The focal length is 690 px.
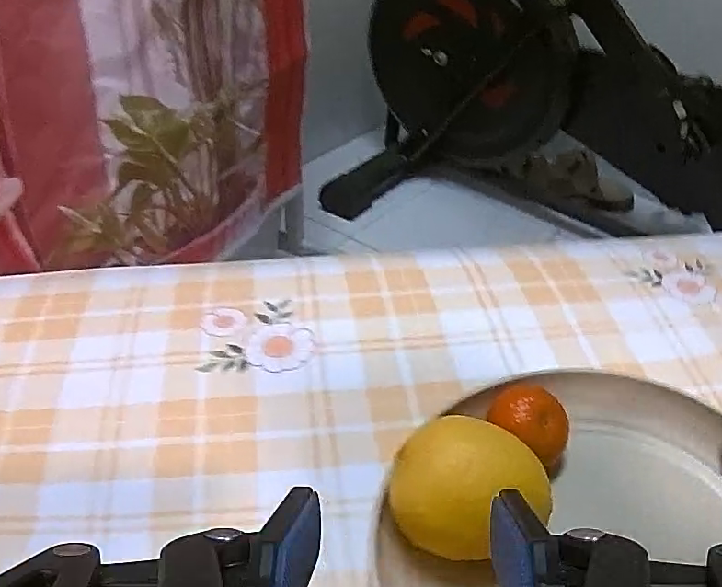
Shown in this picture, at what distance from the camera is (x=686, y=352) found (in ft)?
1.217

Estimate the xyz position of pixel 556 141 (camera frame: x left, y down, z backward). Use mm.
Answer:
(-421, -335, -1431)

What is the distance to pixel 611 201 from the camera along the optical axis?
1.405 meters

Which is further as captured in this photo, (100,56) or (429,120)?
(429,120)

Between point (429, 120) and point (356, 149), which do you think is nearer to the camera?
point (429, 120)

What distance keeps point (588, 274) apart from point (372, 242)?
2.958ft

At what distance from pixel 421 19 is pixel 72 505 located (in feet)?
4.068

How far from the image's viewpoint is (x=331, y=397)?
13.51 inches

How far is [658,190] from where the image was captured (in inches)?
47.60

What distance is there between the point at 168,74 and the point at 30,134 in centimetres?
19.8

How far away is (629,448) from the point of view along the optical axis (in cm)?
30.5

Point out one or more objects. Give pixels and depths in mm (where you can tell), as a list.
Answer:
- lemon (464, 488): 239 mm
- tangerine (530, 423)
- pale plate (684, 455): 296 mm

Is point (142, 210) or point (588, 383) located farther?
point (142, 210)

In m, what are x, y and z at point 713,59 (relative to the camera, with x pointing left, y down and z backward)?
(-0.709, -0.493, -1.219)

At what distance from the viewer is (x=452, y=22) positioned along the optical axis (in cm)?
126.7

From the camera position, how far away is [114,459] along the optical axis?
307mm

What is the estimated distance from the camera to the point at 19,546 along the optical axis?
0.265 metres

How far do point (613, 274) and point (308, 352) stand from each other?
0.210 metres
